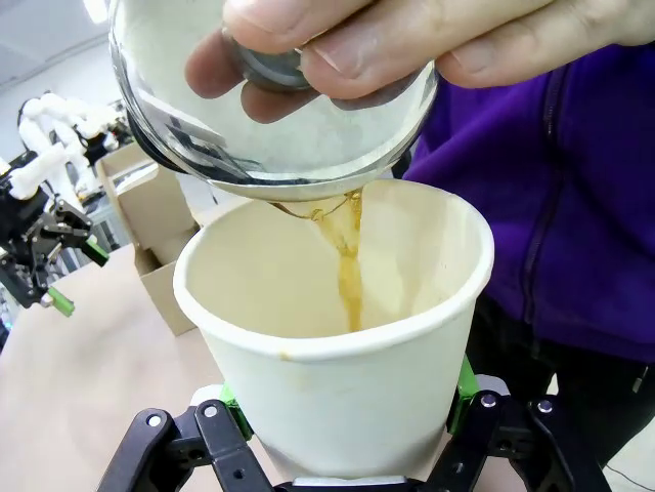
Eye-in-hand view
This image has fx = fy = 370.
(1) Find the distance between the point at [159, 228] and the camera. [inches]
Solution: 18.0 in
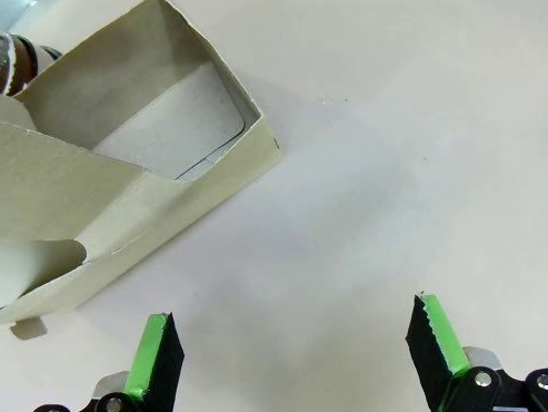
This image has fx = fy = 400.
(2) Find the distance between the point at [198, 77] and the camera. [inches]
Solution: 10.0 in
